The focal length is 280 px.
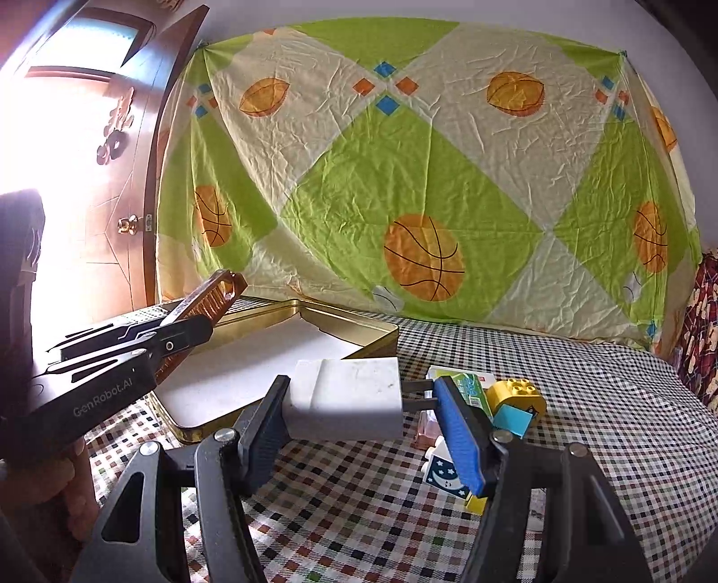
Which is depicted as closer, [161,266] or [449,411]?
[449,411]

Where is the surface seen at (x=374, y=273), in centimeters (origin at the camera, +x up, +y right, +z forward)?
(6.8, 2.2, 52.5)

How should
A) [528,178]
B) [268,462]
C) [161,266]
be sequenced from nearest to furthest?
[268,462], [528,178], [161,266]

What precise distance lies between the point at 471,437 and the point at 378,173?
19.38 inches

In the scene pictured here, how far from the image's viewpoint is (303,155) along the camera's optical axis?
1.620 ft

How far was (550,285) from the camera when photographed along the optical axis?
43.5 cm

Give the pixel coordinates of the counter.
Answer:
[606, 404]

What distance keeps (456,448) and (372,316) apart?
474 millimetres

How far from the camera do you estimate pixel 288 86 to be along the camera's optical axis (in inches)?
18.09

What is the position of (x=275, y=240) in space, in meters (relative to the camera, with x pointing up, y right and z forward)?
(0.152, -0.193, 0.579)

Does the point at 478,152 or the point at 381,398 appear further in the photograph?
the point at 478,152

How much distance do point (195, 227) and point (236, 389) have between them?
0.548 meters

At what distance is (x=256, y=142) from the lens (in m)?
0.508

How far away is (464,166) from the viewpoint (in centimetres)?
42.9

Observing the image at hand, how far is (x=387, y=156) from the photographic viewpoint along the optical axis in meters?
0.458

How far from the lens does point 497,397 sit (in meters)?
0.224

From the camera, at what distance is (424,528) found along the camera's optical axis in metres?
0.126

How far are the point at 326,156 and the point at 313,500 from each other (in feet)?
1.790

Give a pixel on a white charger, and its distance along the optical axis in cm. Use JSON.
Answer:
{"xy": [346, 399], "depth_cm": 9.8}
